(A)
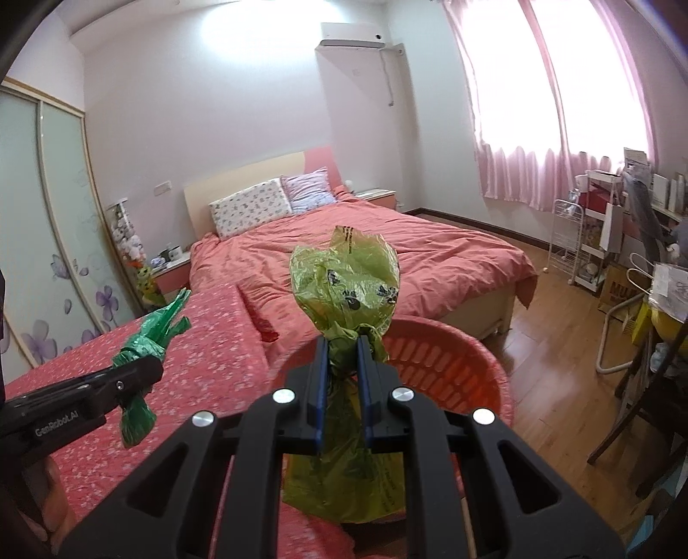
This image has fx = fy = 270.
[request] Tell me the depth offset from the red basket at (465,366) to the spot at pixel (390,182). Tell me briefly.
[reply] Around 2.69m deeper.
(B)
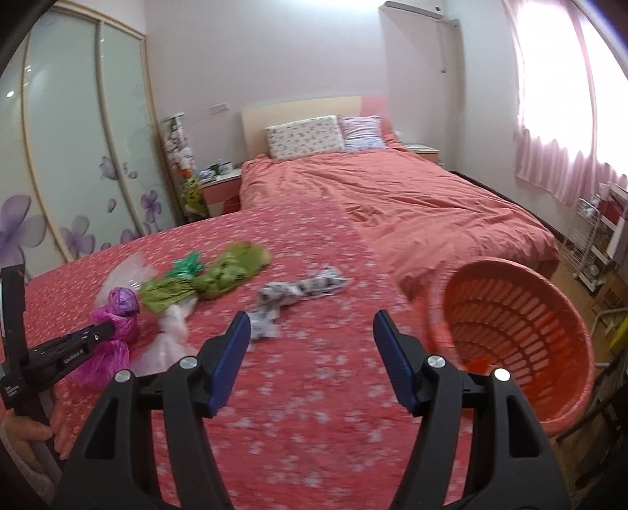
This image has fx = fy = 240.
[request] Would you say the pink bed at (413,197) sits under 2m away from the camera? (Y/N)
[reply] Y
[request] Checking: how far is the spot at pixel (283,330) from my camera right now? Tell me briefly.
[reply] The depth is 0.25m.
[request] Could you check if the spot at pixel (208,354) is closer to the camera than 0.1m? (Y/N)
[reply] Y
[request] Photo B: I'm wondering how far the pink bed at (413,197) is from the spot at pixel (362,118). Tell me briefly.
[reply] 1.47m
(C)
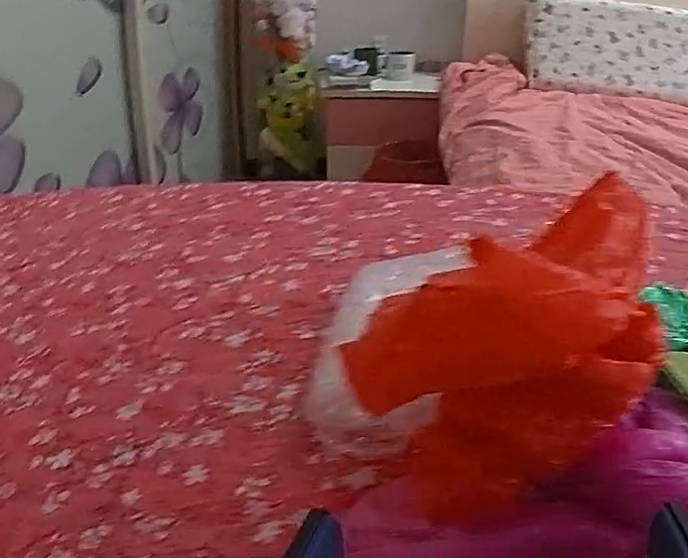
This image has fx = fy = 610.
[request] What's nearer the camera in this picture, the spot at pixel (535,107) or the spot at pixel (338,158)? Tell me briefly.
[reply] It's the spot at pixel (535,107).
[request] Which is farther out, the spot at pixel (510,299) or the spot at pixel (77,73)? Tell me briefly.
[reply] It's the spot at pixel (77,73).
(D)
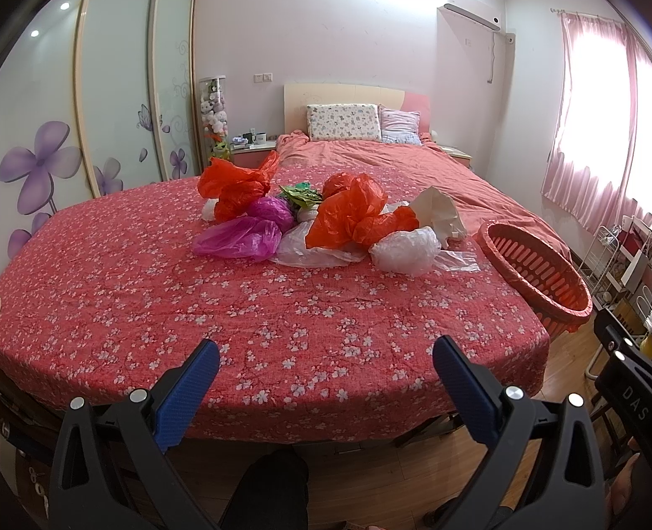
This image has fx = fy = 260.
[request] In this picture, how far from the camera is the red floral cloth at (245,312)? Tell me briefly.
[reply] Looks like 0.26m.
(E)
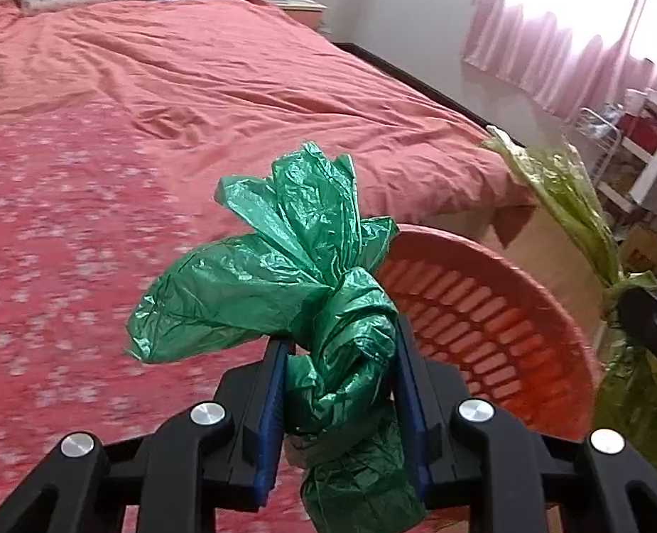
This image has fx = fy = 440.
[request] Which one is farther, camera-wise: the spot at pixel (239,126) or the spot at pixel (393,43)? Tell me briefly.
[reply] Farther: the spot at pixel (393,43)
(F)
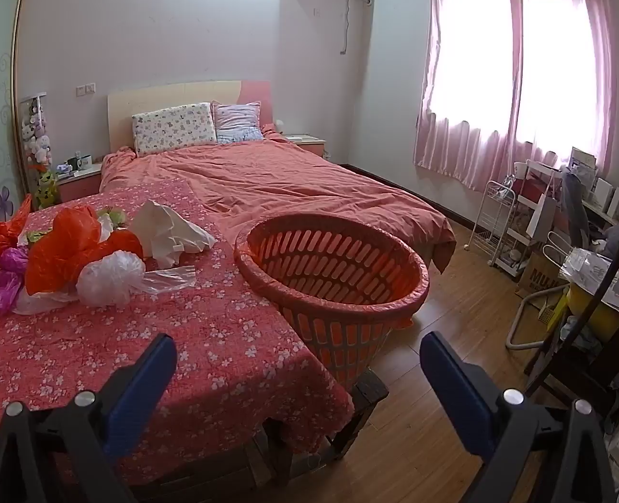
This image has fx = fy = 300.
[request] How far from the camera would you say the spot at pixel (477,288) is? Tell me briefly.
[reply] 1.64m from the camera.
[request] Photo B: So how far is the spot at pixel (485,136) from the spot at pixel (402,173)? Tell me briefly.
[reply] About 1.80m.
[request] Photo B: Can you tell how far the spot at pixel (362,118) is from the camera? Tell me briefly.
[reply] About 2.12m.
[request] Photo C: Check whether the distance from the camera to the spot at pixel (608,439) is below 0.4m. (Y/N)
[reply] Y
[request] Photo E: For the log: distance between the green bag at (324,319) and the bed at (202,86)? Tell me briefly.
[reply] My estimate is 1.19m.
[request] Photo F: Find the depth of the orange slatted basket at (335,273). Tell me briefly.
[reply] Estimated at 0.58m.
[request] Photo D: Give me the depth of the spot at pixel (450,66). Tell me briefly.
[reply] It's 2.01m away.
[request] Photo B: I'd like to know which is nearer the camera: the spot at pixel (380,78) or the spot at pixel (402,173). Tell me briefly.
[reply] The spot at pixel (402,173) is closer to the camera.
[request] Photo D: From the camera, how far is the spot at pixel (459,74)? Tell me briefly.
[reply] I'd estimate 2.07m.
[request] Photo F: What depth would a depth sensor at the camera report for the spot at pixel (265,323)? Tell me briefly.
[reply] That's 0.28m.
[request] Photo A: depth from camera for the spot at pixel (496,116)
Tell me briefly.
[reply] The spot at pixel (496,116) sits about 1.78m away.
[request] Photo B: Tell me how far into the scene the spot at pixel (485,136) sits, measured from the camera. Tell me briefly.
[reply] The spot at pixel (485,136) sits about 2.07m away.
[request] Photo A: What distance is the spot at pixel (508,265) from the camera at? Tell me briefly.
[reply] I'd say 0.95m.
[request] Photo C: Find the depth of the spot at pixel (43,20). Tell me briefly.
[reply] 1.17m.
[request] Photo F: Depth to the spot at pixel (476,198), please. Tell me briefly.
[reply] Looks like 2.28m.
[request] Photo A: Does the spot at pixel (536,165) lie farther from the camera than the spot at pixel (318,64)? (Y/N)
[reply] N
